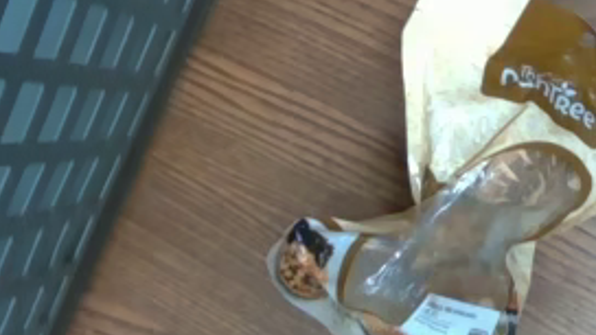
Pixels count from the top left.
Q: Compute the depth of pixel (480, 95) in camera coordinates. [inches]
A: 12.4 in
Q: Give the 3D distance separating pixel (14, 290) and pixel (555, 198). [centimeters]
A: 27.5 cm
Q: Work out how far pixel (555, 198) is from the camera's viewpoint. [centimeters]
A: 31.7 cm
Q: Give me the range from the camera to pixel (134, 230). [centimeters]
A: 45.2 cm
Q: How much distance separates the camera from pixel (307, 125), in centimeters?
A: 41.3 cm
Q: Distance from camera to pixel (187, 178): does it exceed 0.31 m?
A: yes
